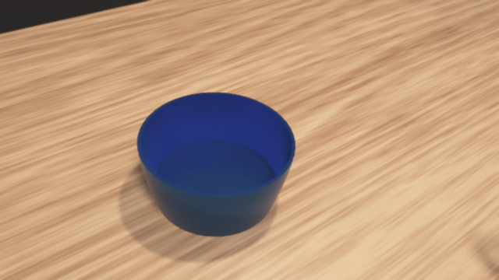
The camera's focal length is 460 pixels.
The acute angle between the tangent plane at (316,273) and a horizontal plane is 0°.
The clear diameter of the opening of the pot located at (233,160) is 101 millimetres.
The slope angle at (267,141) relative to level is 80°.
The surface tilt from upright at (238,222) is 11°.
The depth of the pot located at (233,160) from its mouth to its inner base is 41 millimetres.
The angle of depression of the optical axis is 41°.
